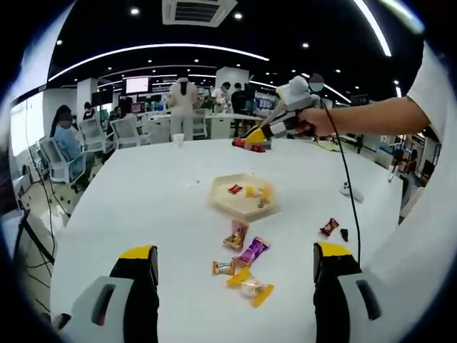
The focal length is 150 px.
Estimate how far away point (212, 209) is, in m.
0.325
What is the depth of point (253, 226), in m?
0.297
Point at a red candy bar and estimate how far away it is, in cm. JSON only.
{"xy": [332, 224], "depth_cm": 29.8}
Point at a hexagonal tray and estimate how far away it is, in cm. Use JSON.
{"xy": [240, 206], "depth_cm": 33.9}
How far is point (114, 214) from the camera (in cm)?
26.9
